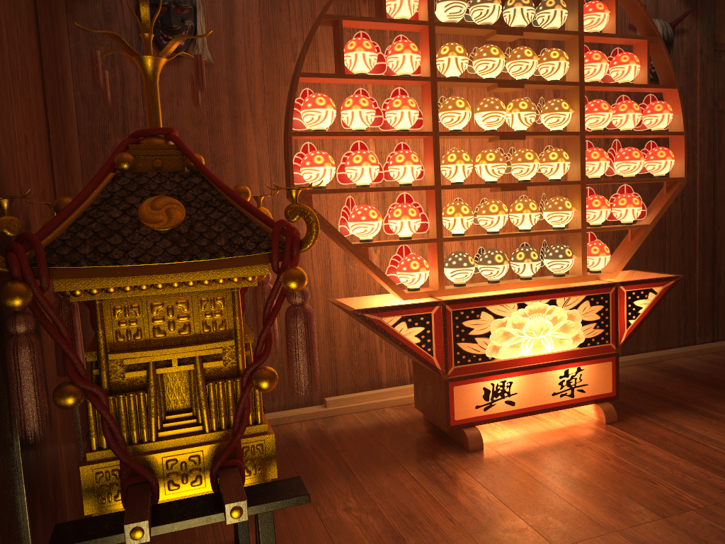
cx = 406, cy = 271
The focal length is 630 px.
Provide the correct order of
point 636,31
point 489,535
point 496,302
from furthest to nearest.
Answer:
1. point 636,31
2. point 496,302
3. point 489,535

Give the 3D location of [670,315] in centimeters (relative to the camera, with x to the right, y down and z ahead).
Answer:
(166, 27, 393)

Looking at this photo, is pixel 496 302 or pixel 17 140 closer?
pixel 17 140

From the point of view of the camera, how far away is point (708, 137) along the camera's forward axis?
3.91m

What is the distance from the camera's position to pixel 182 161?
1.37 m

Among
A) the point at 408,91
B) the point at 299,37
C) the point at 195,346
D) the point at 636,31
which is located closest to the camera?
the point at 195,346

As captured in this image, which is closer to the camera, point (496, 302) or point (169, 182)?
point (169, 182)

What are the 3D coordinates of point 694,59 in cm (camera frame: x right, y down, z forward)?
(176, -130, 384)

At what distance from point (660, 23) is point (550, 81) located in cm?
134

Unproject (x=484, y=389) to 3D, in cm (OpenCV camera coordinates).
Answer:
(33, 49, 263)

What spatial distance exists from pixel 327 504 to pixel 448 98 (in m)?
1.66

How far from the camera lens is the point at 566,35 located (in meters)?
2.79

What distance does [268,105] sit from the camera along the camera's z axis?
2944 millimetres

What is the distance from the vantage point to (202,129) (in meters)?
2.85

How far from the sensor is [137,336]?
1.29m

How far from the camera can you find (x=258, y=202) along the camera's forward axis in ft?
5.70

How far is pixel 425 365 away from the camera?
254 centimetres

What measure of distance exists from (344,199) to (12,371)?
2122 mm

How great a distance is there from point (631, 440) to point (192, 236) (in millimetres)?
2062

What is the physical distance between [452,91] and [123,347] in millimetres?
2416

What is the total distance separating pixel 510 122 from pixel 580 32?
520 mm

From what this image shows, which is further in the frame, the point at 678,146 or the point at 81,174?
the point at 678,146

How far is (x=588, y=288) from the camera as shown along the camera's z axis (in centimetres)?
278
